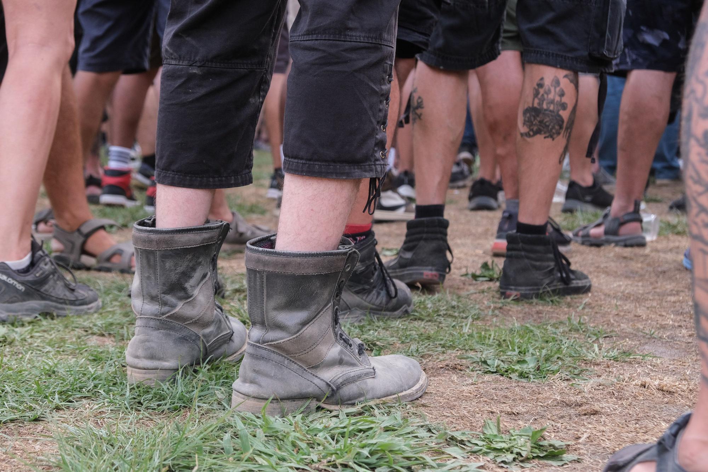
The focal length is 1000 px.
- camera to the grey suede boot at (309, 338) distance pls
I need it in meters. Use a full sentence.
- The grey suede boot at (309, 338) sits 1.57 m from the camera.
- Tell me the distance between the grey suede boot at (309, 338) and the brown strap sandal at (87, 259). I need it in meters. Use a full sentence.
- In the real scene, the grey suede boot at (309, 338) and the brown strap sandal at (87, 259) are separated by 1.19 m, point to point.
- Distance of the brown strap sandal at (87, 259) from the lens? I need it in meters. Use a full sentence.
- From the look of it, the brown strap sandal at (87, 259) is 2.58 m from the camera.
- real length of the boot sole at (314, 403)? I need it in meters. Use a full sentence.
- Lengthwise, the boot sole at (314, 403) comes in at around 0.30 m.
